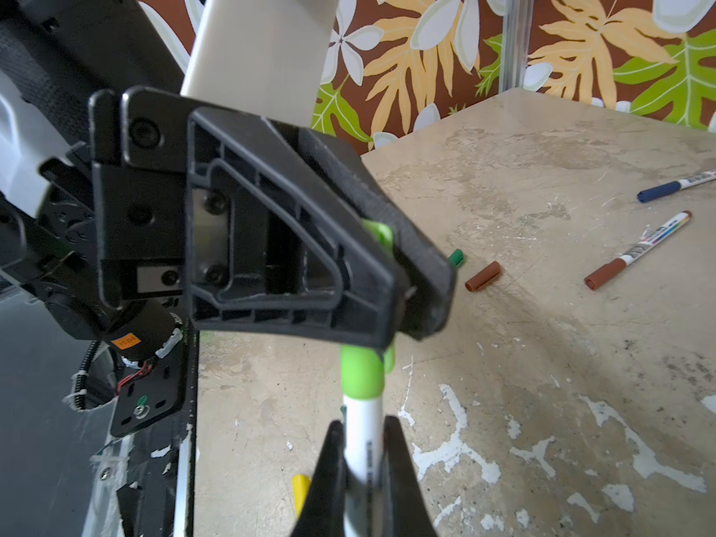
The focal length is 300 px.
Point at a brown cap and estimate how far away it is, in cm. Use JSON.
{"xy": [614, 267], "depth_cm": 28.4}
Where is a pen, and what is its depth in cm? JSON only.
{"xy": [656, 193], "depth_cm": 33.6}
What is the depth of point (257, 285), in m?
0.101
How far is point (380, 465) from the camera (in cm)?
7.3
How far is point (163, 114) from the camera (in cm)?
8.6
